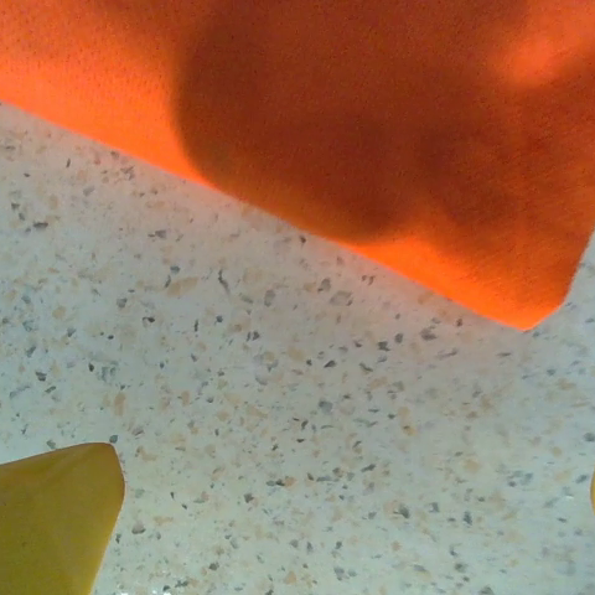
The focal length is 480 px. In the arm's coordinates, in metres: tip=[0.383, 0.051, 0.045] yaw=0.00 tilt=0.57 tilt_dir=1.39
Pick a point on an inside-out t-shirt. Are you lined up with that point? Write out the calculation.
Inside-out t-shirt: pixel (361, 112)
Going straight down, the gripper lands at: (341, 439)
Error right in the picture ≈ 0.002 m
Error up in the picture ≈ 0.077 m
Picture right, in the arm's axes = (cos(yaw), sin(yaw)) = (cos(0.00), sin(0.00)) = (1.000, 0.000)
Picture up, in the arm's axes = (-sin(yaw), cos(yaw)) = (0.000, 1.000)
Move = error right × picture right + error up × picture up = 0.002 × (1.000, 0.000) + 0.077 × (0.000, 1.000) = (0.002, 0.077) m
Target = tip + move = (0.383, 0.051) + (0.002, 0.077) = (0.385, 0.128) m
Length of the move = √(0.002² + 0.077²) = 0.077 m
Lined up (within 0.02 m)? 0.077 ≥ 0.02, so no
